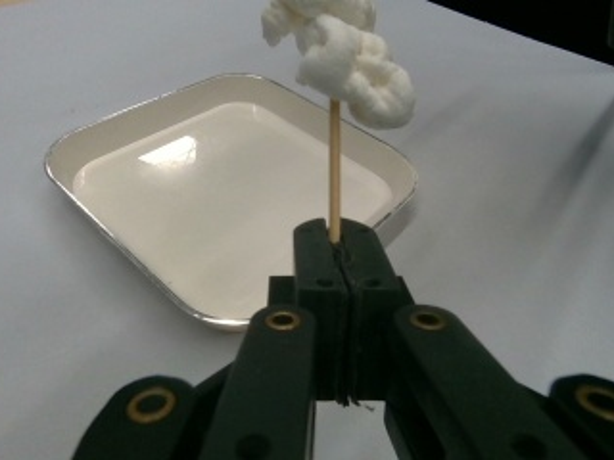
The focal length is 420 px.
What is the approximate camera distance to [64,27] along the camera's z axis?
329mm

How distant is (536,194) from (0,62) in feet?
1.21

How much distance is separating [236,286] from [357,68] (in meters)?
0.11

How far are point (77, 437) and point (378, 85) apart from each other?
0.468 feet

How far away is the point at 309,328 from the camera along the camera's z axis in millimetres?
70

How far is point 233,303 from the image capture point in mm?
175

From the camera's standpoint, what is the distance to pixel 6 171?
21.0cm

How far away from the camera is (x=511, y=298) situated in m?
0.20

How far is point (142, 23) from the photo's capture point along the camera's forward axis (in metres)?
0.35

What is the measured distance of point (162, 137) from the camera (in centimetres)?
24.4

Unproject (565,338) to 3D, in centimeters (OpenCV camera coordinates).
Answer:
(11.5, 4.9, 19.1)

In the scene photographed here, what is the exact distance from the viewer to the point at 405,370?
0.07 meters

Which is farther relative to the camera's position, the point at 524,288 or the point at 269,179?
the point at 269,179

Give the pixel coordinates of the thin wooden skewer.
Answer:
(334, 163)

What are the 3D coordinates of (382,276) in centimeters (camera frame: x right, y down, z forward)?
(1.5, 0.9, 8.4)

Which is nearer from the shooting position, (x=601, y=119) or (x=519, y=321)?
(x=519, y=321)

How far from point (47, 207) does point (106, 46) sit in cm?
18.0

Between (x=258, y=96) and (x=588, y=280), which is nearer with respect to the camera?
(x=588, y=280)
